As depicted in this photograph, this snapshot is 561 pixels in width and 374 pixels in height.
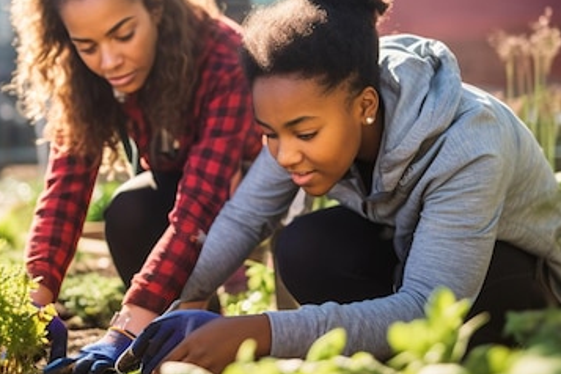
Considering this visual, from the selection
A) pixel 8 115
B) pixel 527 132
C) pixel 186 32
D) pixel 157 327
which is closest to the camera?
pixel 157 327

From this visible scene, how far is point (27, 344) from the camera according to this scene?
6.07 feet

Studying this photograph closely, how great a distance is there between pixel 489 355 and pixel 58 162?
6.60 feet

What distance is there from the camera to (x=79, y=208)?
2814 millimetres

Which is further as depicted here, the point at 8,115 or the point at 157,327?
the point at 8,115

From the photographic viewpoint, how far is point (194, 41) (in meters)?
2.89

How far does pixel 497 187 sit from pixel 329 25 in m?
0.48

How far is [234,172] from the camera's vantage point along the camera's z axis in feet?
8.98

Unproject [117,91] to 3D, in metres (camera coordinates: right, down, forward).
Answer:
(-0.50, -0.29, 3.00)

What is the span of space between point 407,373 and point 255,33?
1.14 m

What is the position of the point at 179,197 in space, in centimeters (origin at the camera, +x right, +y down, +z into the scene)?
(-27, 3, 265)

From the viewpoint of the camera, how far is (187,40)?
2.83m

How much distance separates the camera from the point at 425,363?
1.16 metres

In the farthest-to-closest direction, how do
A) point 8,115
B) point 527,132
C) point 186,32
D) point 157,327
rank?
point 8,115
point 186,32
point 527,132
point 157,327

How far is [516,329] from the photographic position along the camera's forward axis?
1.17m

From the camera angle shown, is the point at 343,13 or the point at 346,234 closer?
the point at 343,13

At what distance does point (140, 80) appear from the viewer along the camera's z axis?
2.84m

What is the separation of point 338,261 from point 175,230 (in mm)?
424

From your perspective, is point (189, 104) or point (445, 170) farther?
point (189, 104)

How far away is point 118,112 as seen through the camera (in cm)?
303

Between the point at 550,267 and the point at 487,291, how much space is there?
0.22 metres

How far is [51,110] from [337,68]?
4.04ft

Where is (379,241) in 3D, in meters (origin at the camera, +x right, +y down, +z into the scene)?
(0.25, 0.14, 2.58)
